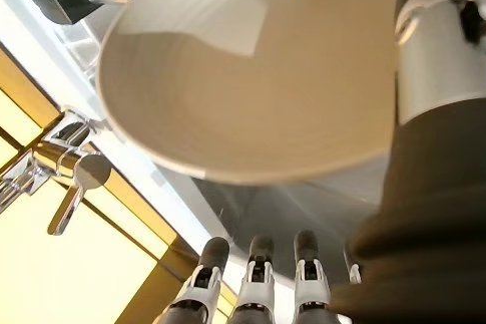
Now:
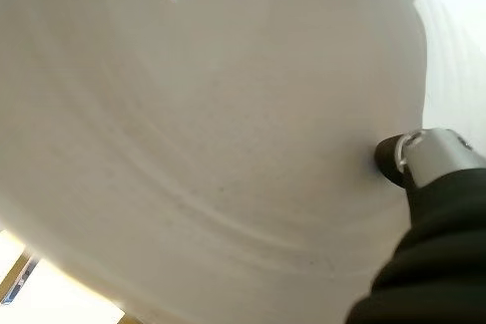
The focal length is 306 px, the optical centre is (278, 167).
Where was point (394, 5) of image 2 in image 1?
out of view
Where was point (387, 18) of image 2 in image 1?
out of view
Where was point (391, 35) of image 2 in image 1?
out of view
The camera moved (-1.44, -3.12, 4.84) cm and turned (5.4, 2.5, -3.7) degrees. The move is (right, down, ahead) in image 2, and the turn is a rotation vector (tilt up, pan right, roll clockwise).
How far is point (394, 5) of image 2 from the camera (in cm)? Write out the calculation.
Match in image 1: out of view, so can't triangulate
Depth by eye ≈ 12.4 cm
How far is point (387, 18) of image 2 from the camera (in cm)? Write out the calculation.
Match in image 1: out of view, so can't triangulate
Depth by eye ≈ 12.4 cm
